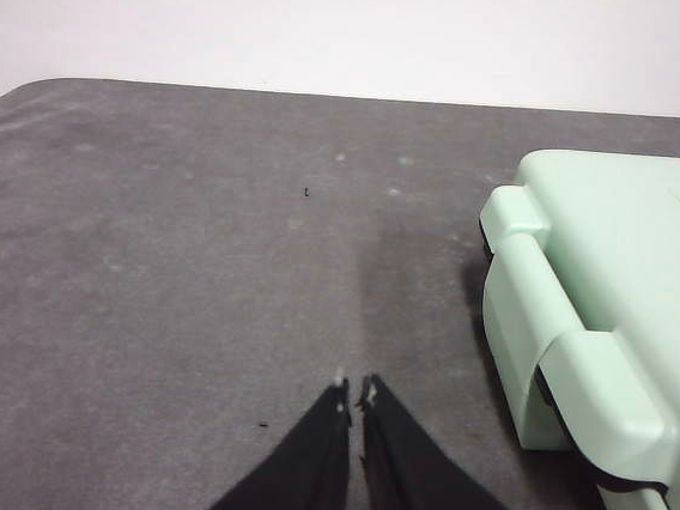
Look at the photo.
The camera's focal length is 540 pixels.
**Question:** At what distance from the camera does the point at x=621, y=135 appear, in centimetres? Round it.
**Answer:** 63 centimetres

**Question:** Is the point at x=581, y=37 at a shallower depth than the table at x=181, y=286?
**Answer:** no

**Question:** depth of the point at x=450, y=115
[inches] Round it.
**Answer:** 26 inches

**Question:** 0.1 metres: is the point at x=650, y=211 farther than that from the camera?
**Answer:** yes

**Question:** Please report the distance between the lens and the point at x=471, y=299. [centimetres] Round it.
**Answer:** 34 centimetres

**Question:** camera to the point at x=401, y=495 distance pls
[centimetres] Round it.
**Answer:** 8 centimetres

